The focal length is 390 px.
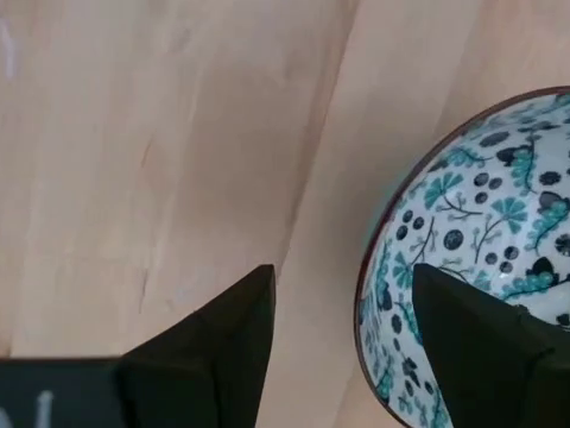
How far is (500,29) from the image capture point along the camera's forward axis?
0.483ft

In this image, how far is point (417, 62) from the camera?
5.71 inches

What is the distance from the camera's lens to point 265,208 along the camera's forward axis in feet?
0.492

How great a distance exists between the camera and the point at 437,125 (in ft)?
0.502

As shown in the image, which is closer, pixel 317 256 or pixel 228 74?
pixel 228 74

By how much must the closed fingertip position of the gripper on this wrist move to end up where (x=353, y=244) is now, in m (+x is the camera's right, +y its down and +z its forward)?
(0.011, -0.007, 0.052)

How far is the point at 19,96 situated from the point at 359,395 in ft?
0.590

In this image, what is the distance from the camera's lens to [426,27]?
14.2cm

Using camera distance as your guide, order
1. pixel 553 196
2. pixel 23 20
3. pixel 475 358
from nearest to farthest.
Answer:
pixel 475 358 → pixel 23 20 → pixel 553 196

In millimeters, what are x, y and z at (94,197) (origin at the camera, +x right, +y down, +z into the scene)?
(-66, -6, 139)

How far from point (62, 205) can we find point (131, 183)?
0.024 metres

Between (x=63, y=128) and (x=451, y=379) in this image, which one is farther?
(x=63, y=128)

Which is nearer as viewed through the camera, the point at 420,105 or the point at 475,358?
the point at 475,358

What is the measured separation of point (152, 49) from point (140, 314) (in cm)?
9.6

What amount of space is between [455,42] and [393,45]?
2.6cm

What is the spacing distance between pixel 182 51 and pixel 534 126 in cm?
11.9

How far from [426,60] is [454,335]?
0.362 feet

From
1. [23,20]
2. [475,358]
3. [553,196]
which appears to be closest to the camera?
[475,358]

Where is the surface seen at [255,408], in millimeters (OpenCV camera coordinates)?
(-6, 44, 87)

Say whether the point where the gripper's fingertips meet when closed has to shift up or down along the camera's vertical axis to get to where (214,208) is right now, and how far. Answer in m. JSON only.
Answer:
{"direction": "up", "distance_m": 0.022}

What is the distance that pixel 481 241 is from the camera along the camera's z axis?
15.8 cm

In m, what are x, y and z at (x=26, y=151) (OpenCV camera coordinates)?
(-0.085, -0.020, 0.132)

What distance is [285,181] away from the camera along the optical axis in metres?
0.148

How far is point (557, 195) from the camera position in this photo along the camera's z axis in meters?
0.143

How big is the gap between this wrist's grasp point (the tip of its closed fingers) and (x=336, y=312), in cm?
6.3

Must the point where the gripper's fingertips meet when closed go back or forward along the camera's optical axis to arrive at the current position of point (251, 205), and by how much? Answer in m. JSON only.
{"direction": "forward", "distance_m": 0.040}

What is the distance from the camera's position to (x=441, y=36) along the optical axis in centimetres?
14.4
